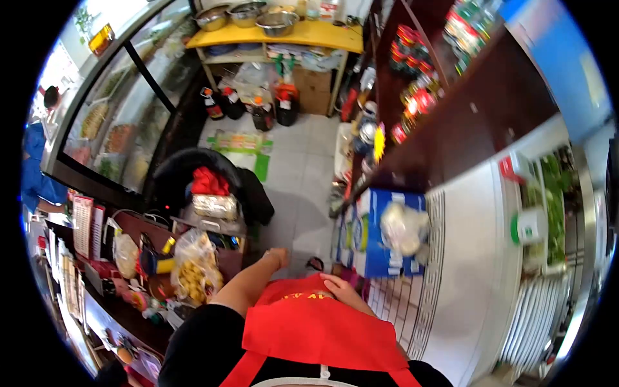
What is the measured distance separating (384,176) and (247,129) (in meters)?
1.284

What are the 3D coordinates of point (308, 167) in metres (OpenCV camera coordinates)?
(-0.094, -0.118, 1.460)

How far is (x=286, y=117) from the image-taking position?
1.455 meters

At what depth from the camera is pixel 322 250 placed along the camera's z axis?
1.295 m

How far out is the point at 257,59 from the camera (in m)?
1.077

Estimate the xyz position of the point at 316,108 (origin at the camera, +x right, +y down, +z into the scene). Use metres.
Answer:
(-0.047, -0.628, 1.559)

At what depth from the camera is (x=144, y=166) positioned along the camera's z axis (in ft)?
3.070

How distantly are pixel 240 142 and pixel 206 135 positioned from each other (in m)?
0.407

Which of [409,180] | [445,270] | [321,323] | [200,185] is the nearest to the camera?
[321,323]

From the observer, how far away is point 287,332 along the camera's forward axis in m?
0.209

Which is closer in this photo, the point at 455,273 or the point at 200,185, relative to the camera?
the point at 455,273

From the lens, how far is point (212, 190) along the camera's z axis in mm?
885

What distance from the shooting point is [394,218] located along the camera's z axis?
551 mm

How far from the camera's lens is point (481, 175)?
0.388 meters

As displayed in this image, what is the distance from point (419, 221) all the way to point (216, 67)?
61.09 inches

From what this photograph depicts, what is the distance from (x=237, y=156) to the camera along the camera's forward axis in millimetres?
1459

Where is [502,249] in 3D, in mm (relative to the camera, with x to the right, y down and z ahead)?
(393, 144, 273)

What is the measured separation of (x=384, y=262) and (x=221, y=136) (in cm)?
154.3

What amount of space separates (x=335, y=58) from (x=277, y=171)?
90.2cm

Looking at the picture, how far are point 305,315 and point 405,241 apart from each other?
386mm

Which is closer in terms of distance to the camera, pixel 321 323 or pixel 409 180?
pixel 321 323

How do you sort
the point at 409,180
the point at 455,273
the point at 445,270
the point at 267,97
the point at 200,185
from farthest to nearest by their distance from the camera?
1. the point at 267,97
2. the point at 200,185
3. the point at 409,180
4. the point at 445,270
5. the point at 455,273
